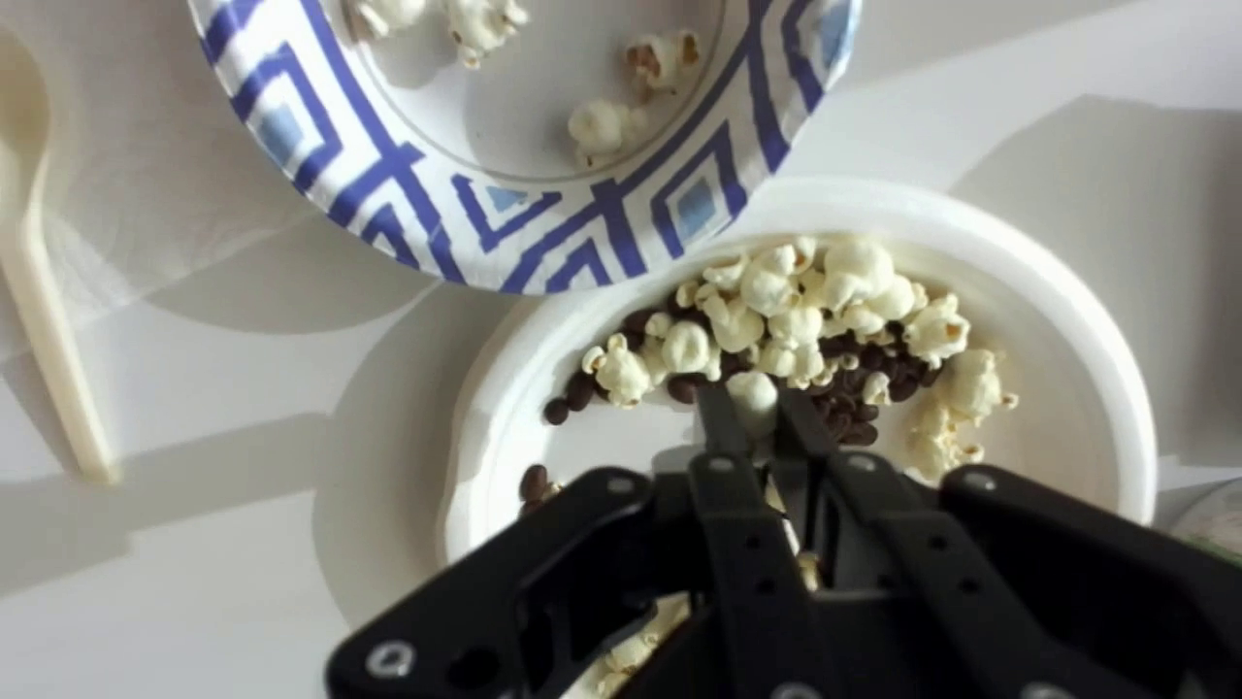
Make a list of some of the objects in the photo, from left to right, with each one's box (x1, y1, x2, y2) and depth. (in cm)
beige spoon: [0, 28, 119, 483]; 19.5 cm
blue patterned paper plate: [189, 0, 861, 294]; 19.5 cm
white bowl: [444, 180, 1157, 561]; 20.9 cm
dark brown bean: [519, 464, 548, 502]; 23.2 cm
dark brown bean: [543, 398, 570, 425]; 22.2 cm
dark brown bean: [565, 371, 596, 412]; 21.9 cm
dark brown bean: [666, 375, 697, 405]; 21.9 cm

